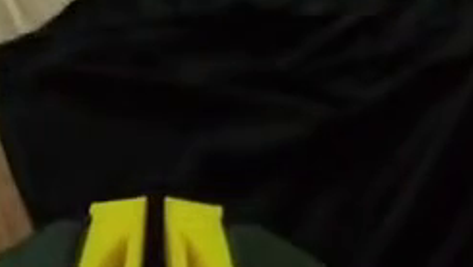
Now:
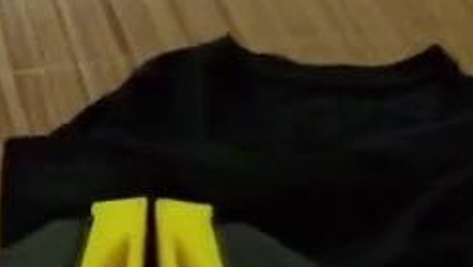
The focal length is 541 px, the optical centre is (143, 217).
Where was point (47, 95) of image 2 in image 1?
[41, 6]
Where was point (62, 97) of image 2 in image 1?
[53, 5]
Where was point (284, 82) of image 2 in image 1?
out of view
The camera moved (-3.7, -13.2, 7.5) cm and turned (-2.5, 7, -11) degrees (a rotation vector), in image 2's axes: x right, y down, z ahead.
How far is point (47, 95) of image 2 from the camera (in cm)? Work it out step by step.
Match in image 1: (41, 6)
Lens distortion: too large to triangulate
Depth ≈ 32.2 cm
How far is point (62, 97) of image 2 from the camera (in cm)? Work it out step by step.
Match in image 1: (53, 5)
Lens distortion: too large to triangulate
Depth ≈ 32.4 cm
